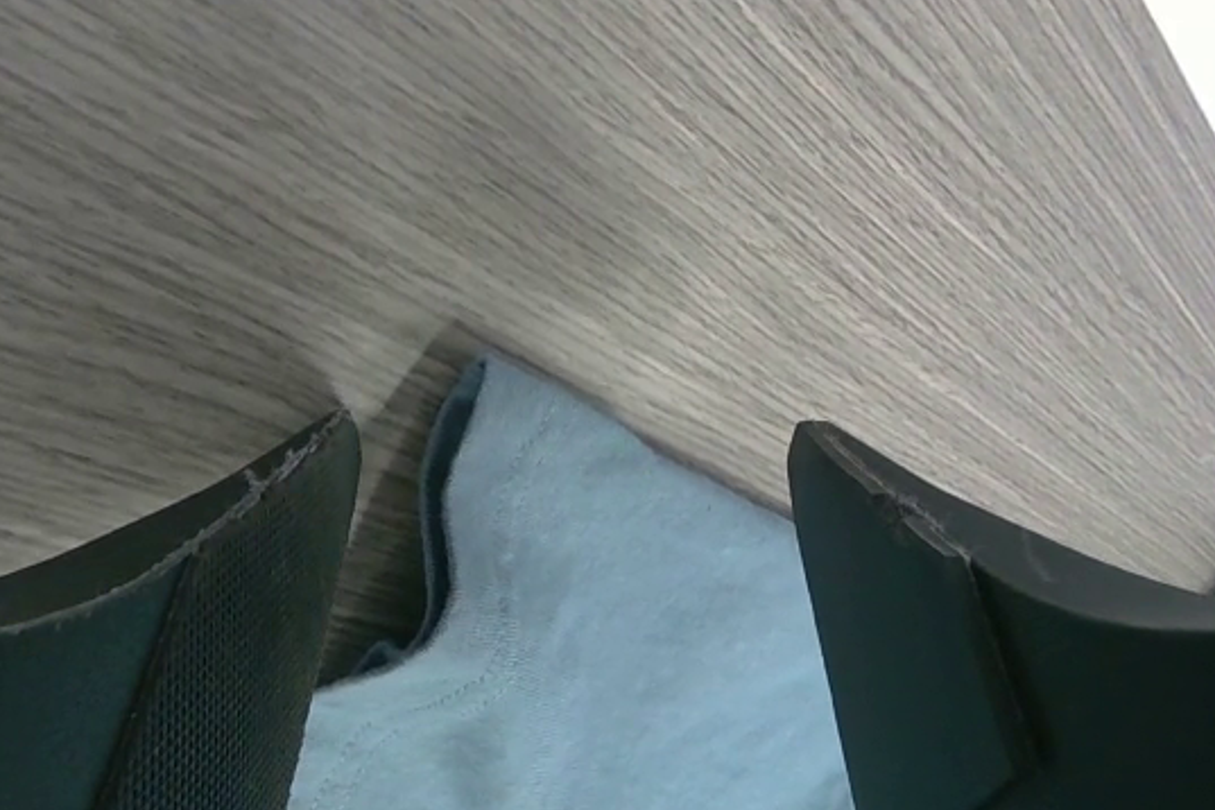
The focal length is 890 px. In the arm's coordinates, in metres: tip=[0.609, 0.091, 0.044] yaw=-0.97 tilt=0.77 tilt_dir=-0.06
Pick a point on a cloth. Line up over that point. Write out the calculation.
Cloth: at (609, 691)
Where the gripper would land: (520, 385)
Error right in the image ≈ 0.023 m
Error up in the image ≈ -0.084 m
Image right, in the arm's axes = (cos(yaw), sin(yaw)) = (cos(-0.97), sin(-0.97)) = (0.565, -0.825)
Image up, in the arm's axes = (-sin(yaw), cos(yaw)) = (0.825, 0.565)
Move = error right × image right + error up × image up = 0.023 × (0.565, -0.825) + (-0.084) × (0.825, 0.565) = (-0.056, -0.066) m
New position = tip + move = (0.609, 0.091) + (-0.056, -0.066) = (0.553, 0.025) m
Length of the move = √((-0.056)² + (-0.066)²) = 0.087 m
Lined up already (within 0.02 m)? 0.087 ≥ 0.02, so no
